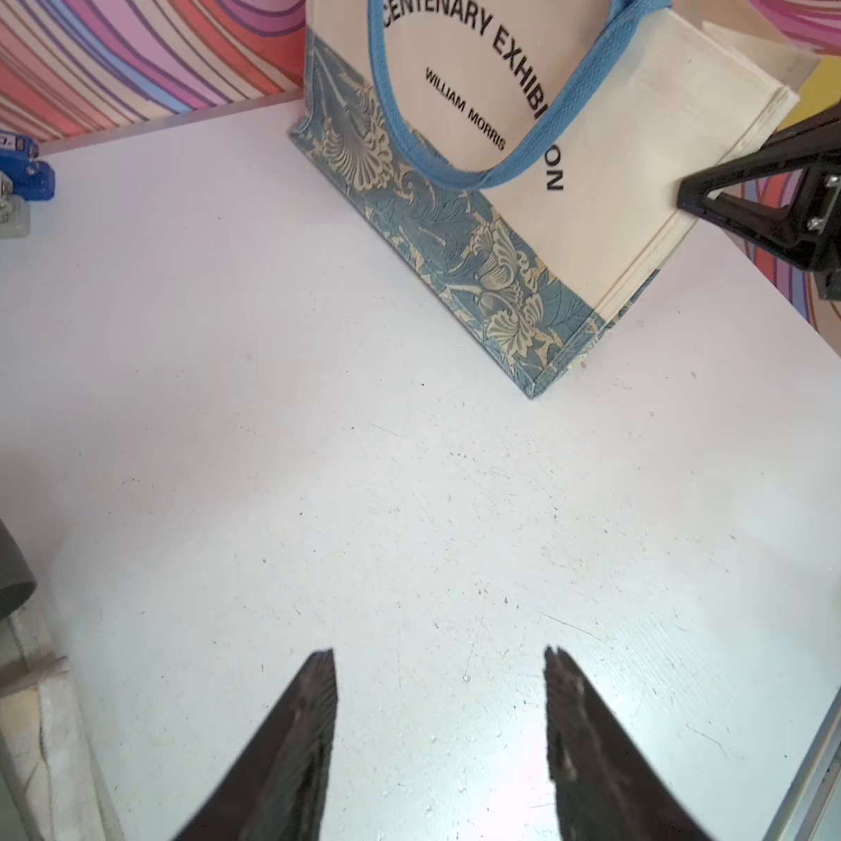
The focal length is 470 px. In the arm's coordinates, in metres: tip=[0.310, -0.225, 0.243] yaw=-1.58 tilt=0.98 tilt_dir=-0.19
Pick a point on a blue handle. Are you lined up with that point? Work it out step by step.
Blue handle: pixel (553, 130)
Where the gripper would land if lowered straight down: (338, 680)
Error right in the picture ≈ 0.084 m
Error up in the picture ≈ 0.270 m
Picture right, in the arm's axes = (cos(yaw), sin(yaw)) = (cos(-1.58), sin(-1.58)) = (-0.009, -1.000)
Picture up, in the arm's axes = (-sin(yaw), cos(yaw)) = (1.000, -0.009)
Move = error right × picture right + error up × picture up = 0.084 × (-0.009, -1.000) + 0.270 × (1.000, -0.009) = (0.269, -0.086) m
New position = tip + move = (0.310, -0.225) + (0.269, -0.086) = (0.579, -0.311) m
Length of the move = √(0.269² + (-0.086)²) = 0.282 m
Lined up (within 0.02 m)? 0.282 ≥ 0.02, so no
